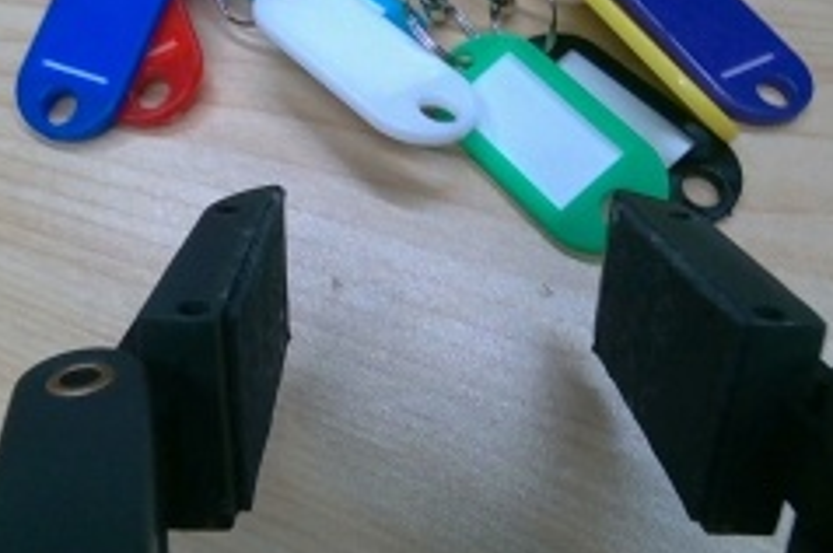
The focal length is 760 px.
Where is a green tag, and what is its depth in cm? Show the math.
Location: (551, 145)
Endpoints: (500, 185), (589, 96)
Size in the image = √((589 - 500)² + (185 - 96)²) = 126 px
Real size ≈ 2.2 cm
Distance = focal length · real size / size in the image = 760 · 2.2 / 126 = 13.3 cm
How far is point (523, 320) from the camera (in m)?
0.119
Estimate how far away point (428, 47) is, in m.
0.138
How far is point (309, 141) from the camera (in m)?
0.136
